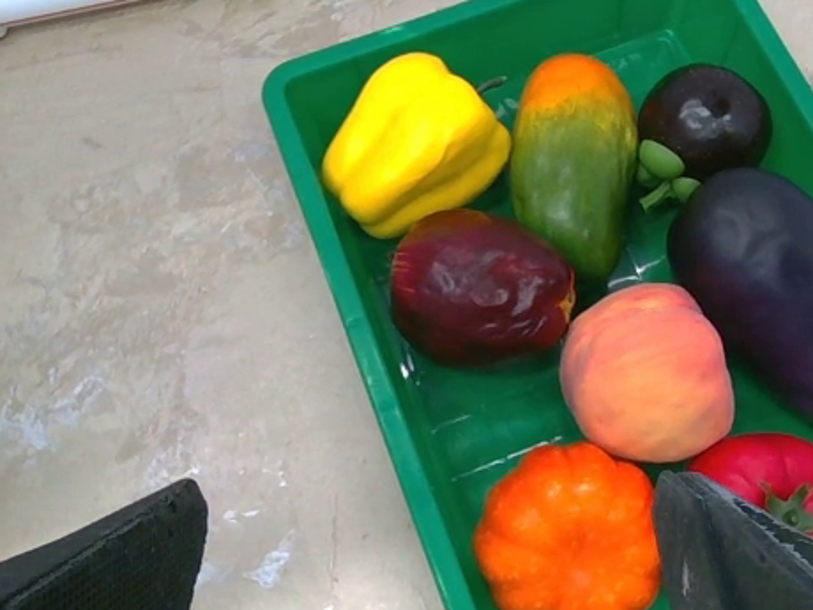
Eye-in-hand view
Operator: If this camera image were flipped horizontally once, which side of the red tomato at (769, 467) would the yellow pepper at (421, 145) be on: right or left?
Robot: right
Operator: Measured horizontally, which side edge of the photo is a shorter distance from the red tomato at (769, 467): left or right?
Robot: right
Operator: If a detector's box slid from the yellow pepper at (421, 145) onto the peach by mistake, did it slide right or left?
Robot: right
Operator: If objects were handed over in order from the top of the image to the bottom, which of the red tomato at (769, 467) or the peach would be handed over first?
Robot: the peach
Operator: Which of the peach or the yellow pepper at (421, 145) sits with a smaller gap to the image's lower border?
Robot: the peach
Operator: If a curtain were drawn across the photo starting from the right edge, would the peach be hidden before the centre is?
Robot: yes
